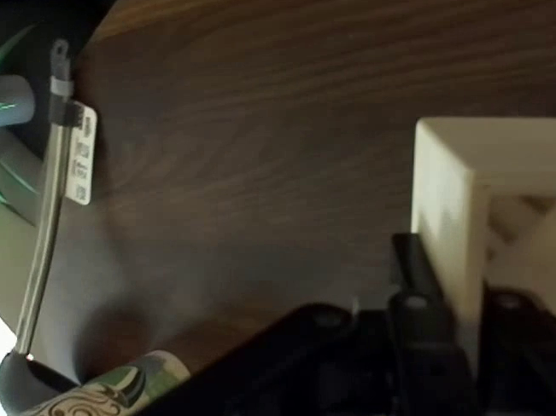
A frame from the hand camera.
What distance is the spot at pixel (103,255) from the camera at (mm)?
529 millimetres
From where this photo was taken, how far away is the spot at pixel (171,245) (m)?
0.462 metres
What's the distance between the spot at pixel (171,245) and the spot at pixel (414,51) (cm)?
24.6 centimetres
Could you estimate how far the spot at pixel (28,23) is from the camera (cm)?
134.8 centimetres
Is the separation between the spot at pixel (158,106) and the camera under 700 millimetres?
yes
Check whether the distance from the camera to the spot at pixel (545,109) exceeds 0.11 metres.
yes
